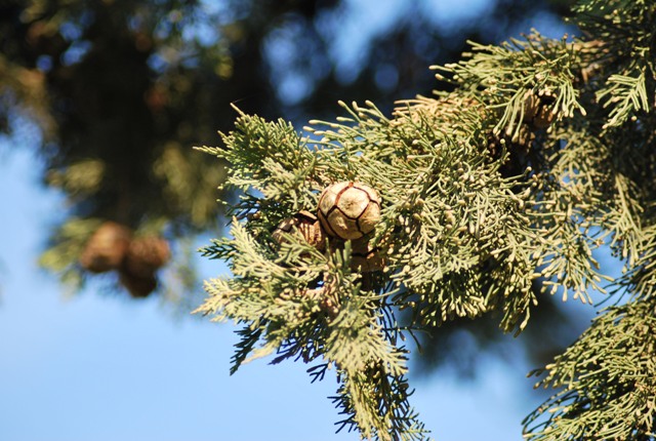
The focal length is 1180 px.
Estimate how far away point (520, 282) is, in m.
0.553
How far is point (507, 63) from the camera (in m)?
0.607
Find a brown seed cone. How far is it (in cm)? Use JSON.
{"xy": [349, 209], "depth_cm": 52.4}
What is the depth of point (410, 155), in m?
0.554
